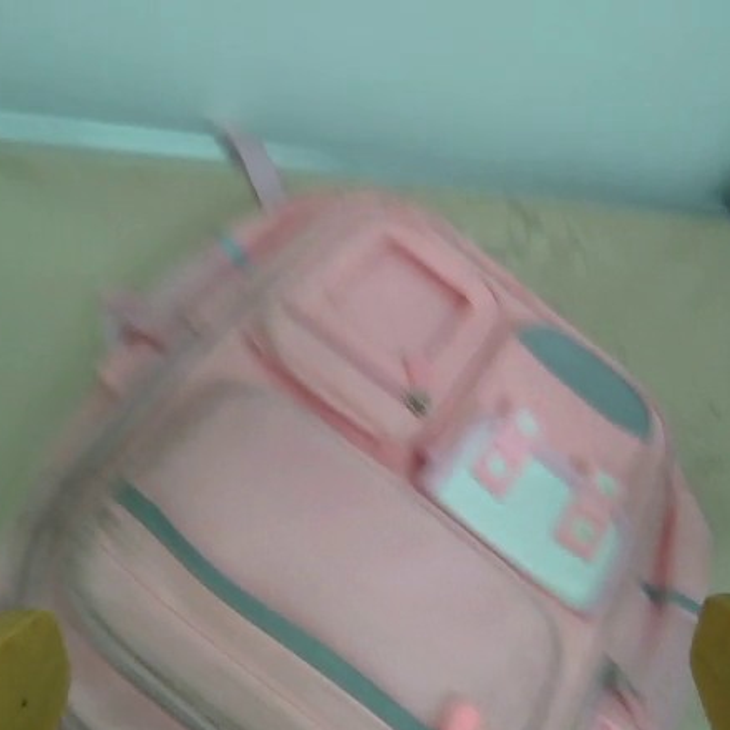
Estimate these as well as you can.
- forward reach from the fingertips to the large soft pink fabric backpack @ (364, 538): 0.178 meters.
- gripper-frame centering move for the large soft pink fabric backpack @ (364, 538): Left by 0.007 meters, down by 0.123 meters.
